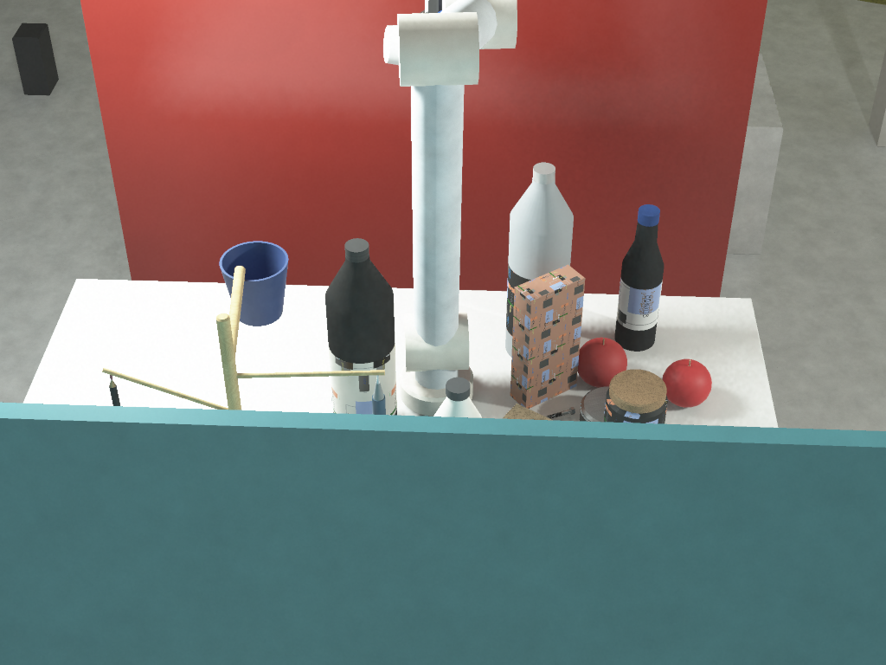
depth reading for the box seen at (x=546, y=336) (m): 1.84
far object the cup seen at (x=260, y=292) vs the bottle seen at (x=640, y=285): bottle
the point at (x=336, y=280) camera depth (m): 1.71
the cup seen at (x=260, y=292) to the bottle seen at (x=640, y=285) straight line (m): 0.57
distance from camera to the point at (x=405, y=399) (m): 1.90
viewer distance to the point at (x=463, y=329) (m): 1.84
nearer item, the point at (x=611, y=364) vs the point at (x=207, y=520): point at (x=207, y=520)
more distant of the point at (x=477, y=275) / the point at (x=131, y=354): point at (x=477, y=275)
